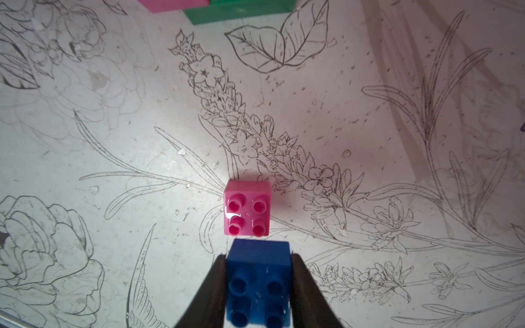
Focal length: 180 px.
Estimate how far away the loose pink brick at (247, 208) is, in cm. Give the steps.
True span ~ 3.0 cm
Edge pixels: (224, 208), (270, 209)
Span in the image = sqrt((270 - 224)**2 + (209 - 208)**2) = 46 px
Depth = focal length * true span / span in the image = 180 * 3.0 / 46 = 11.7 cm
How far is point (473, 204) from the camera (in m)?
0.15
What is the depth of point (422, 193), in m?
0.14
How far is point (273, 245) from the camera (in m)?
0.10
